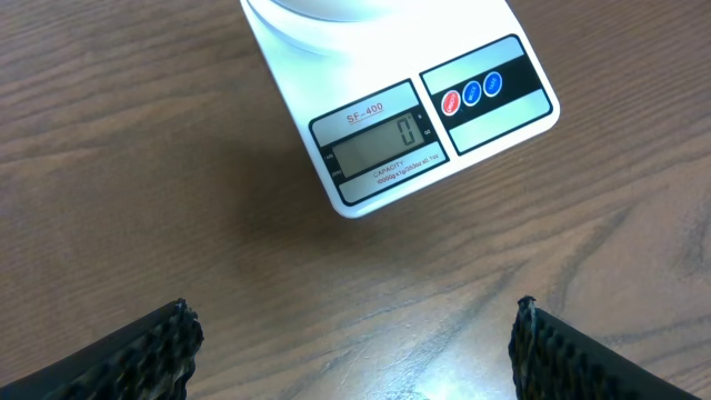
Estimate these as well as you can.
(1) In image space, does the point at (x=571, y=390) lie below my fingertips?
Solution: Yes.
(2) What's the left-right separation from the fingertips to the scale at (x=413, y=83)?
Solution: Roughly 3.3 centimetres to the right.
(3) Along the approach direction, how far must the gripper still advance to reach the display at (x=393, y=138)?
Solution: Close to 13.6 centimetres.
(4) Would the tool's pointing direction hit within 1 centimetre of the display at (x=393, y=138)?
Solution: No.
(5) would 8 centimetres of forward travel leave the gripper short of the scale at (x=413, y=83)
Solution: Yes.
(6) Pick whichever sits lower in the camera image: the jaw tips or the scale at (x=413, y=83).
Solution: In the camera image, the jaw tips appear lower than the scale at (x=413, y=83).
